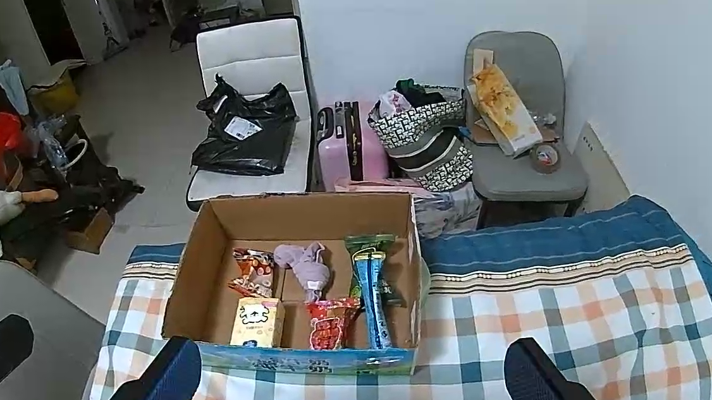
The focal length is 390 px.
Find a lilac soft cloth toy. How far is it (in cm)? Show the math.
Position in the image: (307, 264)
Opposite edges: (297, 245), (310, 301)
Span in the image = √((310 - 297)² + (301 - 245)²) = 57 px
Real span ≈ 9.0 cm
Distance = focal length · real span / span in the image = 390 · 9.0 / 57 = 61.6 cm
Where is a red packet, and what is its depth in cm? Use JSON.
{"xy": [329, 324], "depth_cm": 53.5}
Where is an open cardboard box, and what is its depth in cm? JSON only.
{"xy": [190, 258], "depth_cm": 55.7}
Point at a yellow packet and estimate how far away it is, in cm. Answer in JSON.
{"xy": [258, 321], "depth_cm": 52.5}
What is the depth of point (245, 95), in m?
1.35
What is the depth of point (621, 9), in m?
0.78
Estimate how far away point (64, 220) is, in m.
1.66
